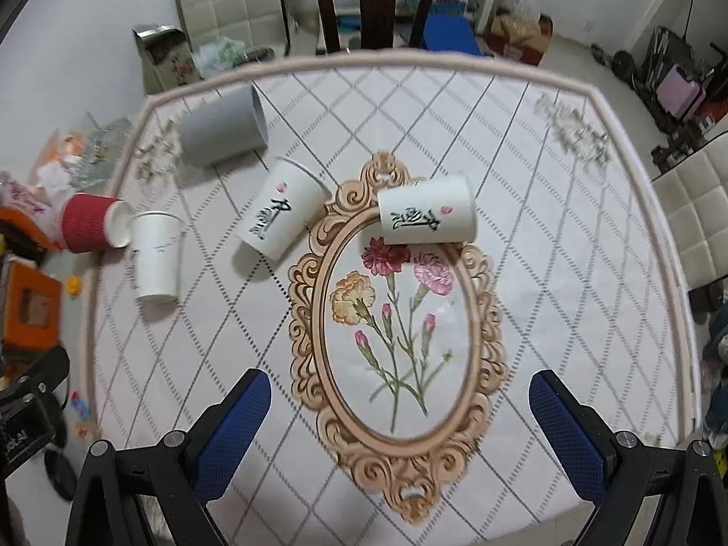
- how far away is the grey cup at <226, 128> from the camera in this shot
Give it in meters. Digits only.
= 0.285
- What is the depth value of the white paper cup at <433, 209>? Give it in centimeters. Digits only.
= 27.9
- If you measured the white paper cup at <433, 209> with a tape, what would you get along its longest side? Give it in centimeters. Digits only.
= 8.8
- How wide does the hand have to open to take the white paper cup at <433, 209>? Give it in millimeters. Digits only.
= 59
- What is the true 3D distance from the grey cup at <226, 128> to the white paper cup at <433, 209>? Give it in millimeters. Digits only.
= 255
